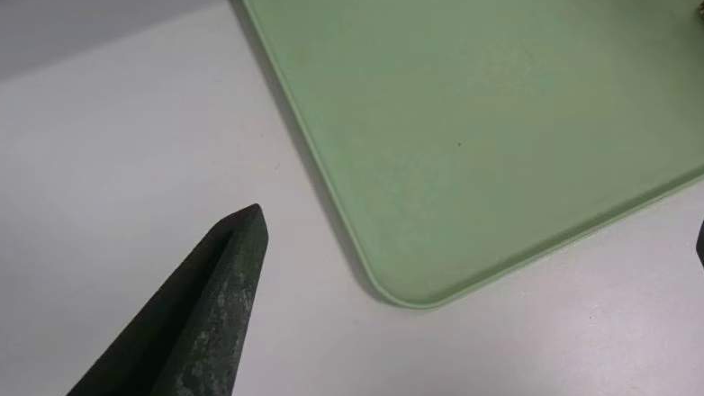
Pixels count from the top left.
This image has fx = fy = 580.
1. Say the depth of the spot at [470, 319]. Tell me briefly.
Around 35.0 centimetres.
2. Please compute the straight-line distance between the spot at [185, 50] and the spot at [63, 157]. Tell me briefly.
~9.4 centimetres
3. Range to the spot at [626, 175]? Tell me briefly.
37.0 centimetres.
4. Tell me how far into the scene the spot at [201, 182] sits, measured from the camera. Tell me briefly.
Somewhere near 36.1 centimetres.
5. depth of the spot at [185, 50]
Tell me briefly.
Depth: 37.6 centimetres.
